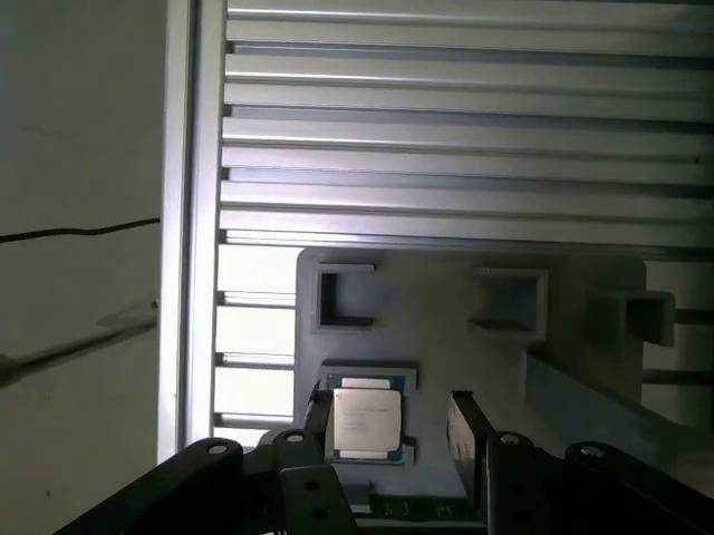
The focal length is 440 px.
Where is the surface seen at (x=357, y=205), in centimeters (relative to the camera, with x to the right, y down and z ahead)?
(0.0, -4.3, 27.9)

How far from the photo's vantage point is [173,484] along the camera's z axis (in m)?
0.09

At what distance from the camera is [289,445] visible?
0.11m

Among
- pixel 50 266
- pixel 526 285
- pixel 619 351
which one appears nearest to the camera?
pixel 526 285

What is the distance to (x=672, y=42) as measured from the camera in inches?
10.63

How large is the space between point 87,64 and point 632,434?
1.38 metres

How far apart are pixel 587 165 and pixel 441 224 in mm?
99

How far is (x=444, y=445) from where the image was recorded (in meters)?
0.28

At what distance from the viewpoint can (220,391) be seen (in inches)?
11.22

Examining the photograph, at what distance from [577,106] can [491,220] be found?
0.291 feet

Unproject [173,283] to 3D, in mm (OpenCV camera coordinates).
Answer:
(-118, 7, 281)

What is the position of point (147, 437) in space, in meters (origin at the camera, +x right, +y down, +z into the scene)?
(-0.549, 0.430, 1.141)

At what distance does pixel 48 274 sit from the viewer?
1132mm

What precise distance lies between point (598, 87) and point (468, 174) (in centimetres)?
9.7

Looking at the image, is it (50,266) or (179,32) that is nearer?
(179,32)

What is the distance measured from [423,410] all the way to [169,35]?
11.25 inches

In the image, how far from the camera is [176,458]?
0.10 metres

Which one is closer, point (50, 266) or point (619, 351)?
point (619, 351)

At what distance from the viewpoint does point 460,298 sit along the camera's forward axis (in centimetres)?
27.3

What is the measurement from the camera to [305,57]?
0.906 ft

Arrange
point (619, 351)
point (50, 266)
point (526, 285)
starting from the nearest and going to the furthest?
point (526, 285)
point (619, 351)
point (50, 266)

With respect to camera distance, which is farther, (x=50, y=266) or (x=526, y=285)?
(x=50, y=266)

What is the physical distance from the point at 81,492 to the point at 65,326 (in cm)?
44.7
